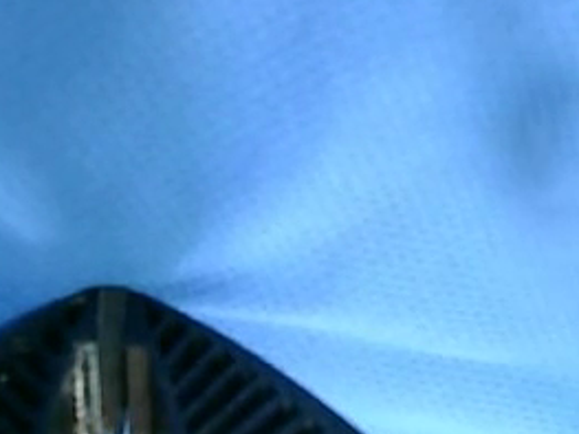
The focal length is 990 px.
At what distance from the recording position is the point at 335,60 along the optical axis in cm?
11.6

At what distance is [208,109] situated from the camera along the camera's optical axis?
0.116 meters

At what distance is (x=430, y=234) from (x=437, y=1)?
3.1 centimetres

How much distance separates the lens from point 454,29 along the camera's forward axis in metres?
0.118

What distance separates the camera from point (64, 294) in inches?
5.02

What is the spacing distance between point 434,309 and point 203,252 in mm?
34

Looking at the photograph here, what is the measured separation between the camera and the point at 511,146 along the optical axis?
0.417ft

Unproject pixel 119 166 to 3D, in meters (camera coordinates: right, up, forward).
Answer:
(-0.021, 0.006, 0.119)

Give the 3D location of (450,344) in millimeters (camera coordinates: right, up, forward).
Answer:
(22, -18, 142)

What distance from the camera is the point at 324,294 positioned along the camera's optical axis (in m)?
0.133

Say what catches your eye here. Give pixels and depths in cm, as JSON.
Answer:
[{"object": "blue shirt", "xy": [408, 56], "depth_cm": 11.9}]

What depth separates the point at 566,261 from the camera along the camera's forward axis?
13.7cm

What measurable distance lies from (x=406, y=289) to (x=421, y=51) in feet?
0.110

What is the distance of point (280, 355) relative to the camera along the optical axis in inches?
5.42
